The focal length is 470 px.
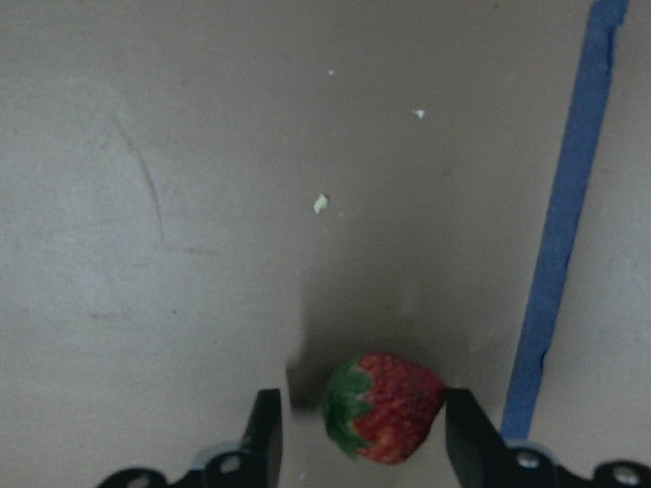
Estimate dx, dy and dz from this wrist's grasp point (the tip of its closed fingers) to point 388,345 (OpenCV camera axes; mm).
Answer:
(8, -25, -4)

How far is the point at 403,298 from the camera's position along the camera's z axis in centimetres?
15.2

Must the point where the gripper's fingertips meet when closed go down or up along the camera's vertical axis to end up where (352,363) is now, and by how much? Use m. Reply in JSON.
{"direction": "up", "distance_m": 0.022}

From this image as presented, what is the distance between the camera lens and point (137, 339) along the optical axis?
0.519ft

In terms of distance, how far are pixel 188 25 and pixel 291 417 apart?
0.129 meters

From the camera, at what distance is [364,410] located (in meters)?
0.130

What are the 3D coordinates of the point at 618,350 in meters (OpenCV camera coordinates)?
(0.096, 0.035, 0.155)

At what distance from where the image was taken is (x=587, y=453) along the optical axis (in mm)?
166

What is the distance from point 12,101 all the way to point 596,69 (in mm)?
169

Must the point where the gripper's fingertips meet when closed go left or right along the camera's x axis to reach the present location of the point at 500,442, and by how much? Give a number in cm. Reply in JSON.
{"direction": "right", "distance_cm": 3.2}

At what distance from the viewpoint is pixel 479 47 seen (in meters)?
0.132

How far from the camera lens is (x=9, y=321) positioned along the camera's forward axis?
0.158 meters

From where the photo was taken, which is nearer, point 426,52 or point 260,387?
point 426,52

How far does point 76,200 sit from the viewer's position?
0.146 m

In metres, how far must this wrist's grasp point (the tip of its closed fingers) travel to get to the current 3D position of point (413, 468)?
0.031

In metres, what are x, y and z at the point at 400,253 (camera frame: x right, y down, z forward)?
(0.023, 0.003, 0.148)

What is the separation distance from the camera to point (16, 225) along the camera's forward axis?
0.149 metres

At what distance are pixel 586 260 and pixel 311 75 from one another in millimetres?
101

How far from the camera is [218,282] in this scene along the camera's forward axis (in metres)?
0.152

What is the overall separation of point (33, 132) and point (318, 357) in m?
0.113

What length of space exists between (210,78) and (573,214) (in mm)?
115

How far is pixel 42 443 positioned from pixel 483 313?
0.163 metres

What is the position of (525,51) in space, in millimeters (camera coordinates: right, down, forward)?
(55, -54, 132)

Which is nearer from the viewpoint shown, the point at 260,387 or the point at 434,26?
the point at 434,26
